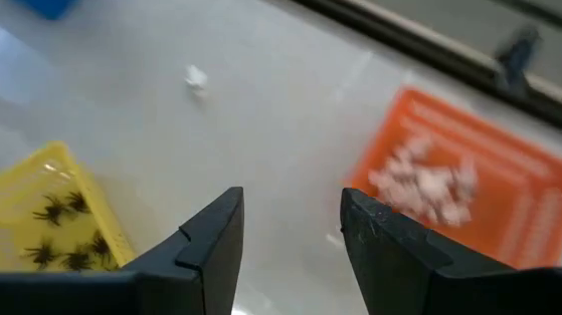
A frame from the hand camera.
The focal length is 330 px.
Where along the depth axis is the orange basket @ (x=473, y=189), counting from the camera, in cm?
30.2 centimeters.
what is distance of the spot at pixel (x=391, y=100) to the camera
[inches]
13.3 inches.
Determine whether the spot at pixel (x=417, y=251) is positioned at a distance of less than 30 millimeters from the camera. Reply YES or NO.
NO.
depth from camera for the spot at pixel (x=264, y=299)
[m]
0.286 meters.
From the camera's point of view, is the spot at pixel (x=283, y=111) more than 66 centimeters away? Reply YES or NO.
NO.
